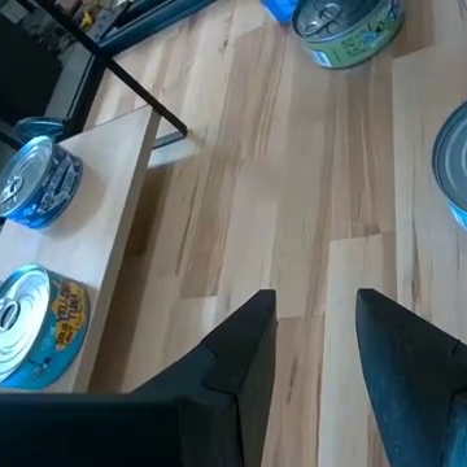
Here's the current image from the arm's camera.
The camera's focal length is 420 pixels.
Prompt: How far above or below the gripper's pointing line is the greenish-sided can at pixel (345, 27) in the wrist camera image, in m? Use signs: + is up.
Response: 0.095

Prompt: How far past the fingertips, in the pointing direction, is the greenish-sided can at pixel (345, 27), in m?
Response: 0.246

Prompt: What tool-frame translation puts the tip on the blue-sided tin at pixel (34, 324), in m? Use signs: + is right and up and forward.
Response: [-0.176, -0.094, 0.143]

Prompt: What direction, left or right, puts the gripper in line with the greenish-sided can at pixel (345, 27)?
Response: right

